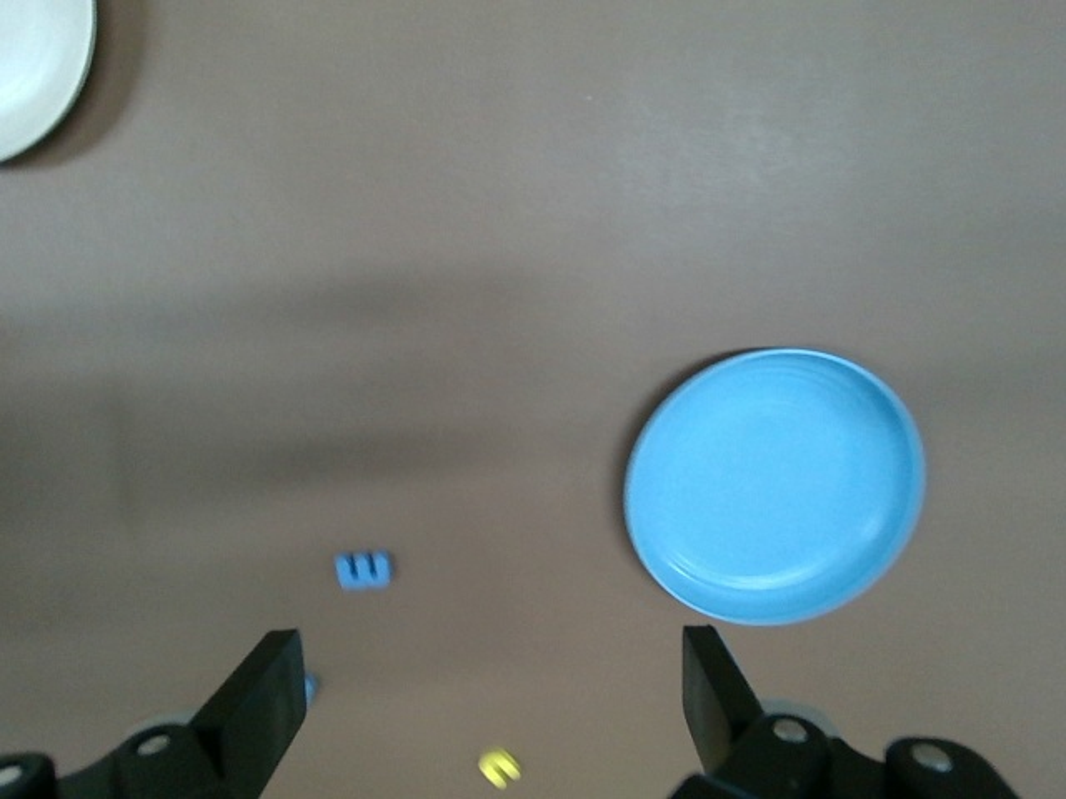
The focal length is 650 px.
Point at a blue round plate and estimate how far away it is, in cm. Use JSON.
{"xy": [775, 478], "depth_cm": 44.8}
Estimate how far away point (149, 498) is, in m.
0.46
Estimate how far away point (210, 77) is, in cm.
38.0
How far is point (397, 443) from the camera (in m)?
0.45
